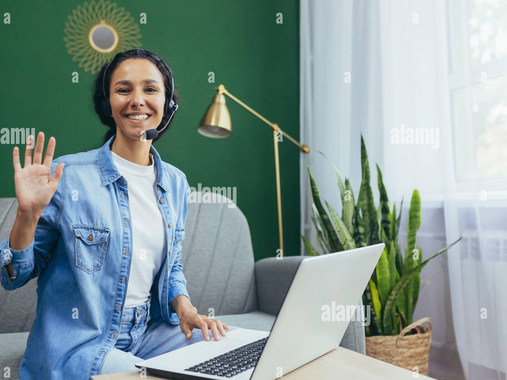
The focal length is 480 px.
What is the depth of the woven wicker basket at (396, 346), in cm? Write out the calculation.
Edges: (365, 346), (430, 346)
True span: about 27.1 cm
Apparent span = 430 - 365 = 65 px
Depth = focal length * true span / apparent span = 480 * 27.1 / 65 = 200.1 cm
